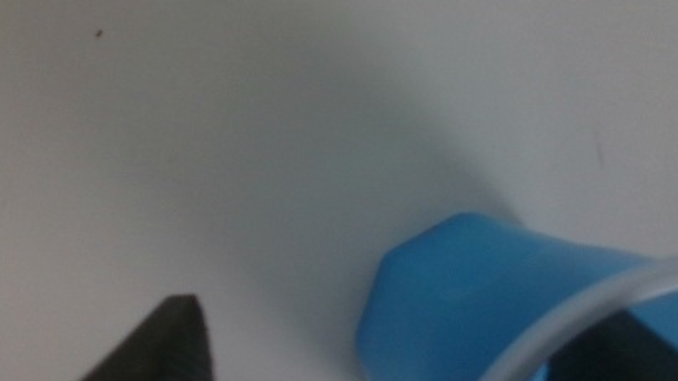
How far does the camera sit from the cup located at <496, 313>?
a. 2.4 in
b. 7.7 in
c. 5.2 in
d. 3.5 in
c
How far back from the lens is the point at <667, 263>?
a. 3.4 in
b. 6.8 in
b
Answer this for the image: the point at <478, 71> closer to the camera than the point at <531, 353>?
a. Yes
b. No
b
I'd like the distance from the camera to the point at <286, 291>.
a. 6.3 in
b. 4.2 in
c. 2.9 in
d. 2.0 in
a
Judging from the image, how far is the cup located at <496, 313> from the point at <667, 263>?
a. 1.6 in
b. 0.7 in
c. 1.1 in
d. 2.5 in
d
Say how far the point at <531, 353> is from the point at <478, 71>.
a. 1.9 in
b. 2.6 in
b
